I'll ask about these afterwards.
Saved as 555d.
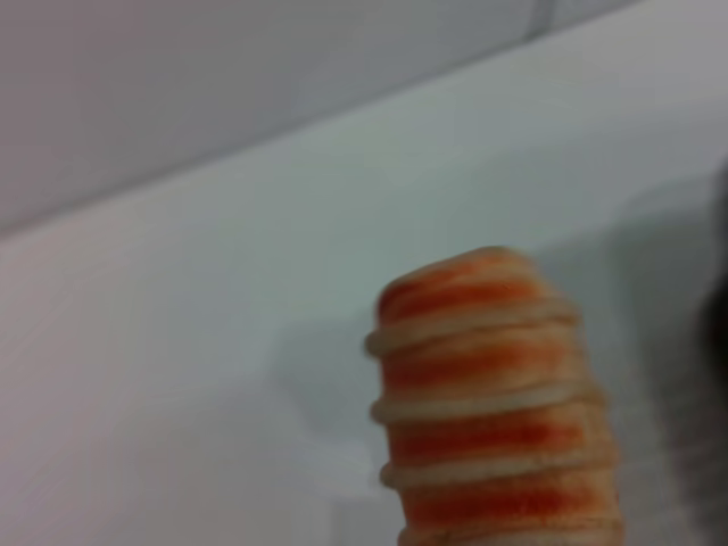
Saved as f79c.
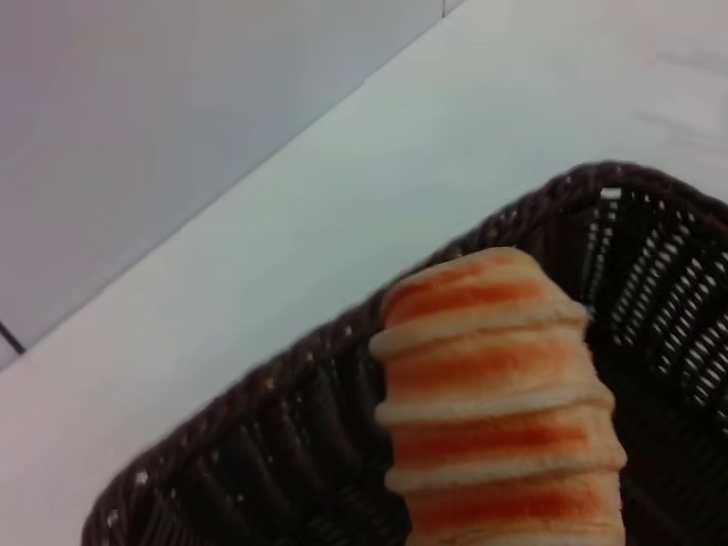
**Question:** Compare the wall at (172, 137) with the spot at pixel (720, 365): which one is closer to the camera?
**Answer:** the spot at pixel (720, 365)

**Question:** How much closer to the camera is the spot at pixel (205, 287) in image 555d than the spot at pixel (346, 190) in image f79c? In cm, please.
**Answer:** 18.1 centimetres

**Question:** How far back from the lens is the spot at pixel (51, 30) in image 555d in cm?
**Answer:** 28.0 centimetres

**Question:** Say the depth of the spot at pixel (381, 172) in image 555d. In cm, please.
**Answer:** 36.7 centimetres

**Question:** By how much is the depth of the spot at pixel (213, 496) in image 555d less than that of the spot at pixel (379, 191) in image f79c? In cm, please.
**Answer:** 22.4 centimetres

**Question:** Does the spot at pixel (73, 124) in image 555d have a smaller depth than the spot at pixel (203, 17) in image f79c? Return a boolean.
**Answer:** true

